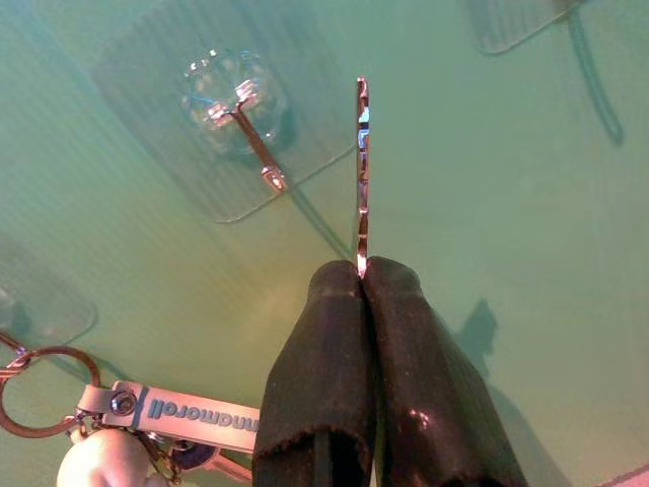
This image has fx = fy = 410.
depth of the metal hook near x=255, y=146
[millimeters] Somewhere near 115 mm.
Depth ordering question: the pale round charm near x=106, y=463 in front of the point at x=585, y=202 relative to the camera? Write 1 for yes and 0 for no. 1
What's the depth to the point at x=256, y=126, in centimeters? 11.2 cm or so.
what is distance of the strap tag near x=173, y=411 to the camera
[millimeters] That's 141 mm.
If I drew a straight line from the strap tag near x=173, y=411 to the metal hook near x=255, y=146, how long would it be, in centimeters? Just about 9.4 cm.
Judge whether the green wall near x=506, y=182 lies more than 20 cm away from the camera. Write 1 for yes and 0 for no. 0
